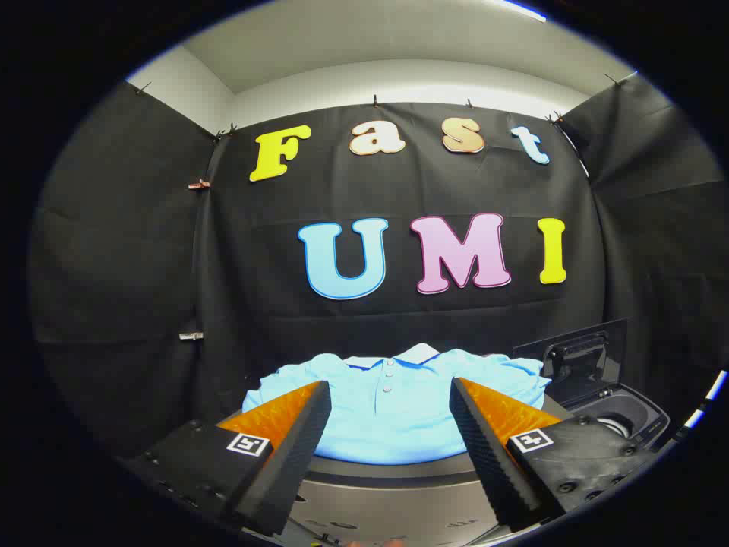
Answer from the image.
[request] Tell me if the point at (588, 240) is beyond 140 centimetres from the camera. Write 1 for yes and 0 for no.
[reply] 0
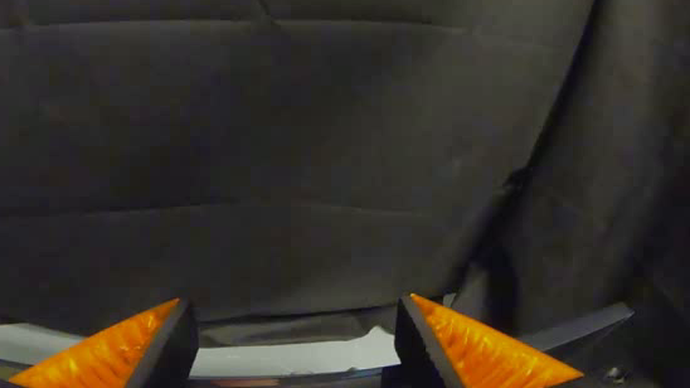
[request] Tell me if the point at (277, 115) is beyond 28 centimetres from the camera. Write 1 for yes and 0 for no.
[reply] 1
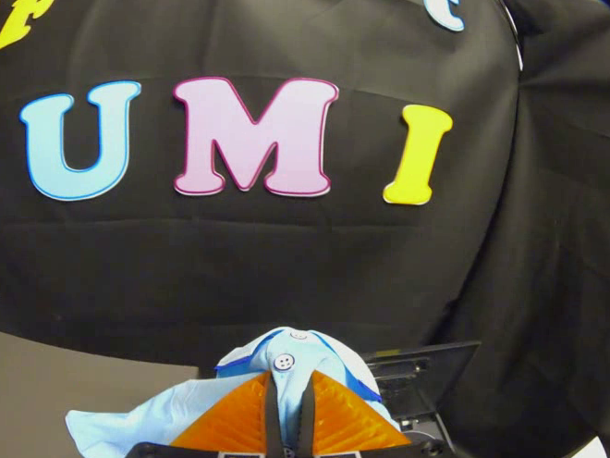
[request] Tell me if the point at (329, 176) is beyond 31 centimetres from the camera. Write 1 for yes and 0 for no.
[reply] 1
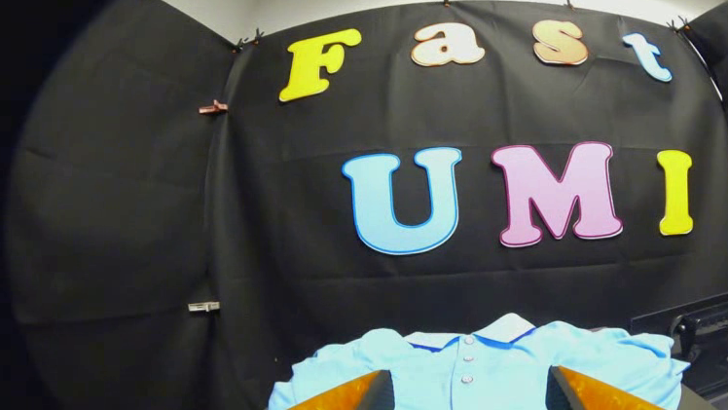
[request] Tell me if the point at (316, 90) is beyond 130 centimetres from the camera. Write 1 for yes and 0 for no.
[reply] 0
